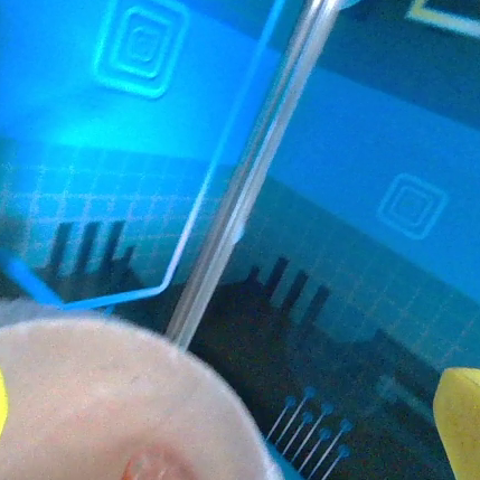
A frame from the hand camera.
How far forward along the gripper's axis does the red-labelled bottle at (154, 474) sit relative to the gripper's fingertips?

I'd say 18.3 cm.

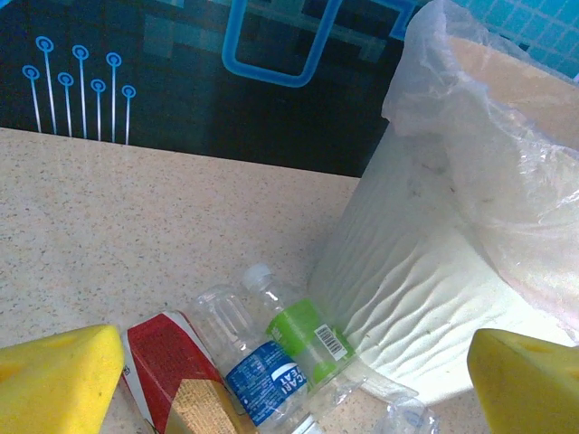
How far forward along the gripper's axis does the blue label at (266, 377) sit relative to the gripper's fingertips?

I'd say 13.0 cm.

